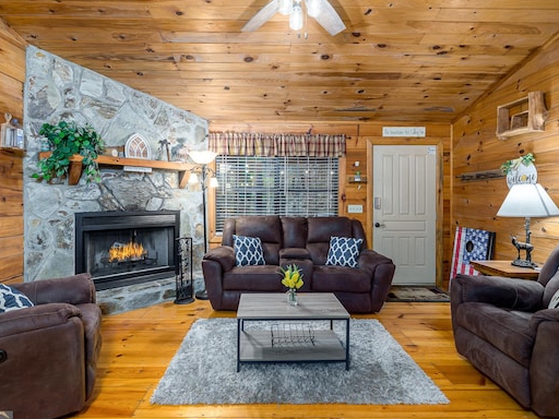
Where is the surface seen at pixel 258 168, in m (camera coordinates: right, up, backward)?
(-0.30, 0.60, -4.88)

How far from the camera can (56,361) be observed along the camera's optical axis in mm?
1831

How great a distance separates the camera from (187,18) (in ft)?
9.30

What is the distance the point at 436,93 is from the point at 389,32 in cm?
138

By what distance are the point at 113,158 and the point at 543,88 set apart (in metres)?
4.32

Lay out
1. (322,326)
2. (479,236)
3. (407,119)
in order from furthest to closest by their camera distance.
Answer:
(407,119), (479,236), (322,326)

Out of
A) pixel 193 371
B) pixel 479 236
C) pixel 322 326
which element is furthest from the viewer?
pixel 479 236

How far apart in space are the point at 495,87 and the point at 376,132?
1525 millimetres

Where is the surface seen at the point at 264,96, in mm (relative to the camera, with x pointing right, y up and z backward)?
(-177, 1395, -4110)

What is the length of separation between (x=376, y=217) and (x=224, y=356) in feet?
9.82

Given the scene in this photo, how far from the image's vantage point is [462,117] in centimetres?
444

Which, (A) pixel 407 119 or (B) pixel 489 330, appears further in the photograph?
(A) pixel 407 119

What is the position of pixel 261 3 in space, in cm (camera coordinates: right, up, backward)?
(-14, 168, -270)

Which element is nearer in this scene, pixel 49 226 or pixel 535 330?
pixel 535 330

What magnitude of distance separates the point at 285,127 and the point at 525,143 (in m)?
2.91

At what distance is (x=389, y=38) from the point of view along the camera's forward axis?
3.03 metres

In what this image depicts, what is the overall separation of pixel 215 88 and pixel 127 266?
2.35 m

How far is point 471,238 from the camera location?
409 cm

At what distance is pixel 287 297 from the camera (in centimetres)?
277

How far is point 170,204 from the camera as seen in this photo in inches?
171

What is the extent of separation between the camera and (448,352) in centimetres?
270

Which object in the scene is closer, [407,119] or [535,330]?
[535,330]

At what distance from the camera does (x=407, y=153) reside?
188 inches
